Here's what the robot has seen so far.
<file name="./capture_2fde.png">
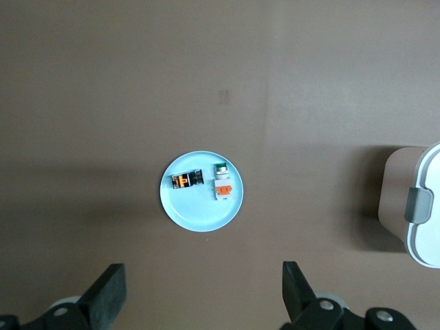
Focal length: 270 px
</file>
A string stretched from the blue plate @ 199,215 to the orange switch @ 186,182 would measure 9.2 cm.
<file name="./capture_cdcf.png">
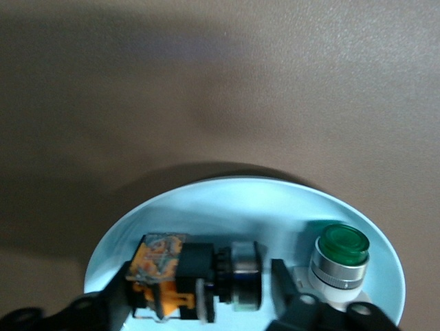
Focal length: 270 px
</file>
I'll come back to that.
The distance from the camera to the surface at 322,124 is 12.9 cm.
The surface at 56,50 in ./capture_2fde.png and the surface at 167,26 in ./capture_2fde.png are 24.2 cm apart.
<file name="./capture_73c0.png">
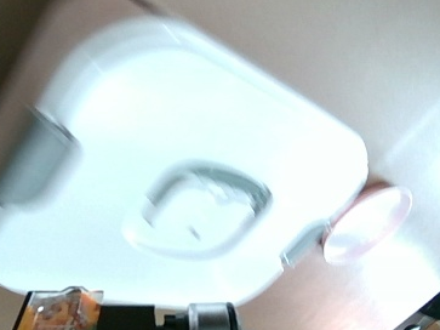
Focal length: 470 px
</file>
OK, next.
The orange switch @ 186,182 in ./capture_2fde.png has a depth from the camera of 58.6 cm.
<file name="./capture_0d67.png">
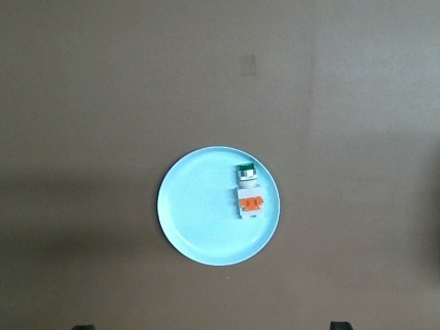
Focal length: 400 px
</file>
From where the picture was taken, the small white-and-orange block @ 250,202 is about 58.2 cm away.
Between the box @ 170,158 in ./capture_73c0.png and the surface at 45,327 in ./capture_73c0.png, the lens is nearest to the surface at 45,327 in ./capture_73c0.png.
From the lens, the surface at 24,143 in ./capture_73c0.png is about 27.1 cm away.
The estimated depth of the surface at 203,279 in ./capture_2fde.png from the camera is 64.3 cm.
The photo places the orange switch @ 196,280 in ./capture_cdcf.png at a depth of 12.7 cm.
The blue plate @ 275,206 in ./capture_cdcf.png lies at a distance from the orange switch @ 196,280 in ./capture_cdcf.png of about 5.6 cm.
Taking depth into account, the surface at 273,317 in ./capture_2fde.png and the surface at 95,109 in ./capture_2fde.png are 65.2 cm apart.
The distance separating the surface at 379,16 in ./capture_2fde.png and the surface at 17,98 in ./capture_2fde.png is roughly 80.0 cm.
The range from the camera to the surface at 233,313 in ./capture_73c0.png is 14.3 cm.
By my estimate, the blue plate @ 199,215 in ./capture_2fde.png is 61.8 cm from the camera.
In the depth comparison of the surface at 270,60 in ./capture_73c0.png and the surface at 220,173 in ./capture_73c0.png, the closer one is the surface at 220,173 in ./capture_73c0.png.
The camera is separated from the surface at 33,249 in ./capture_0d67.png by 63.5 cm.
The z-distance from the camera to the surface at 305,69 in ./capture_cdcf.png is 11.9 cm.
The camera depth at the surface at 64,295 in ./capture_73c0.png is 13.9 cm.
